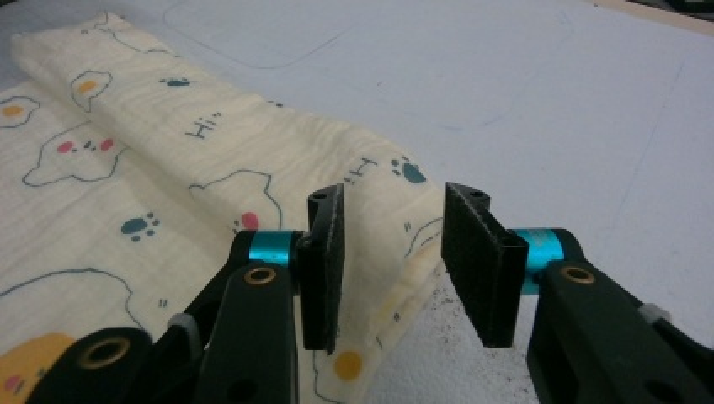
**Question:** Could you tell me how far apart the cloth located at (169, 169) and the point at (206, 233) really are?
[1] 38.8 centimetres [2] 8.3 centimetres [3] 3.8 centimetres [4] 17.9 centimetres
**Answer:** [3] 3.8 centimetres

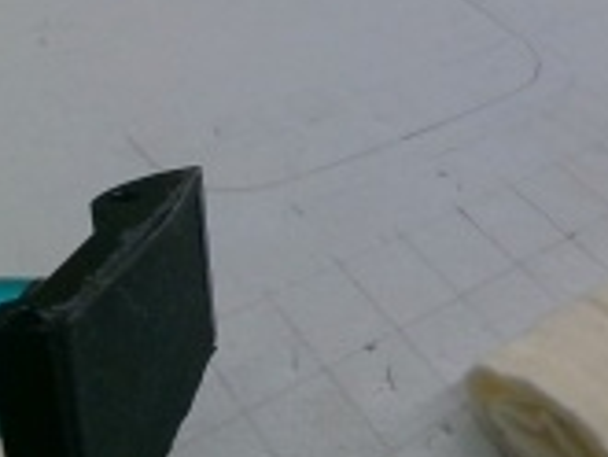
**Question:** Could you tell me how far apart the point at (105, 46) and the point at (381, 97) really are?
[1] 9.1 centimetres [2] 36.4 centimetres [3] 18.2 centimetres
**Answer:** [1] 9.1 centimetres

